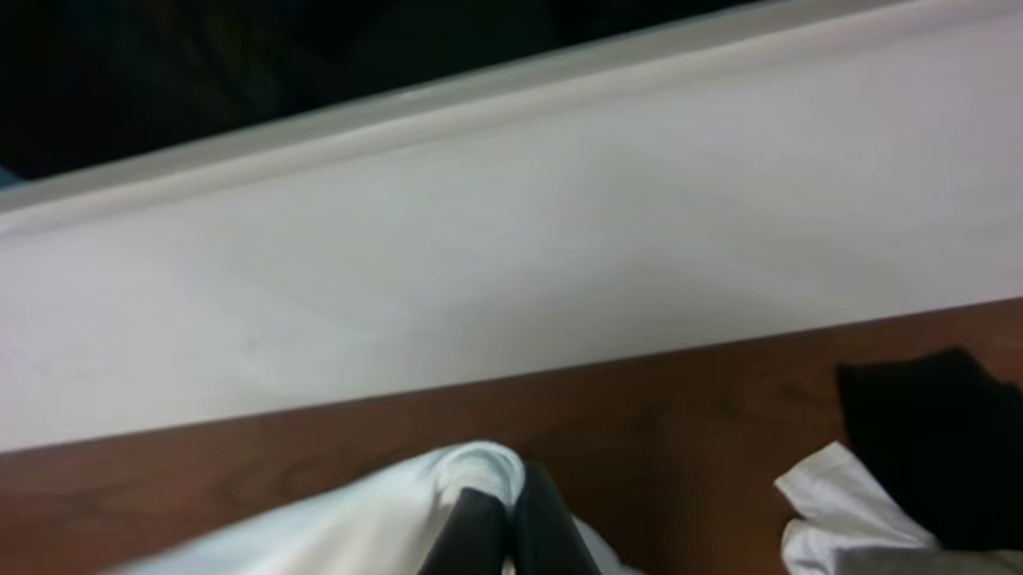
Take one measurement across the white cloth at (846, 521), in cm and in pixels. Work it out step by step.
Physical size ≈ 11.9 cm
Opposite edges: (789, 572), (883, 490)
Size in the image = √((883 - 789)² + (572 - 490)²) = 125 px
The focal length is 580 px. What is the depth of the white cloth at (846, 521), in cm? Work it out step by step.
Depth = focal length · physical size / size in the image = 580 · 11.9 / 125 = 55.2 cm
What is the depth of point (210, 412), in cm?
78.7
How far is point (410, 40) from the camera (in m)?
0.465
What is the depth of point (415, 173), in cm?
50.3
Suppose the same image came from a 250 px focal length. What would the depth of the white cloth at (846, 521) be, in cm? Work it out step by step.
Depth = focal length · physical size / size in the image = 250 · 11.9 / 125 = 23.8 cm
